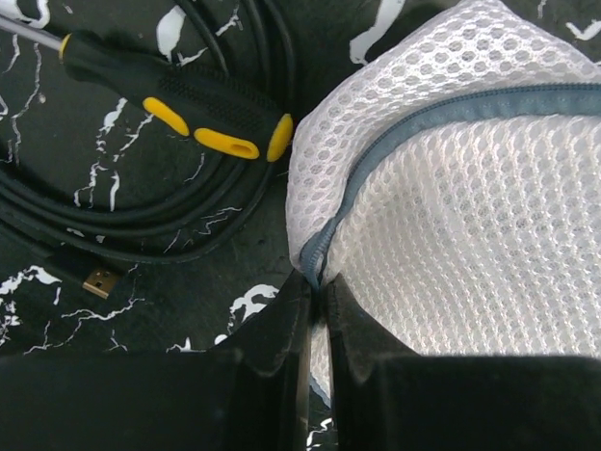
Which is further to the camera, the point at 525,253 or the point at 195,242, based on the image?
the point at 195,242

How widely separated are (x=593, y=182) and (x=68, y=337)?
252 mm

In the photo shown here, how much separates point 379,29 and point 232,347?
0.125 metres

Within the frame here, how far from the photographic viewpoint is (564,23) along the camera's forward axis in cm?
14.2

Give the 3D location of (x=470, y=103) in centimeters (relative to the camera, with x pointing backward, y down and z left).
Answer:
(-12.7, -3.8, -5.3)

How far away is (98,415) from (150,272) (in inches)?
7.28

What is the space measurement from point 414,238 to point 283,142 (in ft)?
0.188

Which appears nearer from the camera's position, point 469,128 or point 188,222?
point 469,128

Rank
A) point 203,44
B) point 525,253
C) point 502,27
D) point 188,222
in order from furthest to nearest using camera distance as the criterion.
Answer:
point 188,222 → point 203,44 → point 525,253 → point 502,27

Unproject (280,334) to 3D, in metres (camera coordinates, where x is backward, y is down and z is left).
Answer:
(-0.088, 0.023, 0.004)

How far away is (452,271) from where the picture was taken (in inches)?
5.70

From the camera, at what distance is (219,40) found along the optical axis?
15.7 cm

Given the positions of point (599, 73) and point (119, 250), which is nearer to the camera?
point (599, 73)

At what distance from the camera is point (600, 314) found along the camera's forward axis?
0.138 meters

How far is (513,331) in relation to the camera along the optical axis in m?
0.148

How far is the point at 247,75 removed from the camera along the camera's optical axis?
0.161 meters

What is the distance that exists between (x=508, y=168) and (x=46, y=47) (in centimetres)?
17.6

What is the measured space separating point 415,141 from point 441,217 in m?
0.027

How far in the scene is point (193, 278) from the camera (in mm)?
206

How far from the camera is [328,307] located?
0.354 feet

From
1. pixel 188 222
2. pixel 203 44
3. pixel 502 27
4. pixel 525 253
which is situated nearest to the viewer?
pixel 502 27

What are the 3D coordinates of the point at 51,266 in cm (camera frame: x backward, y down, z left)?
(-19.6, 1.9, 11.3)

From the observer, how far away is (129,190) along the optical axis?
7.40 inches
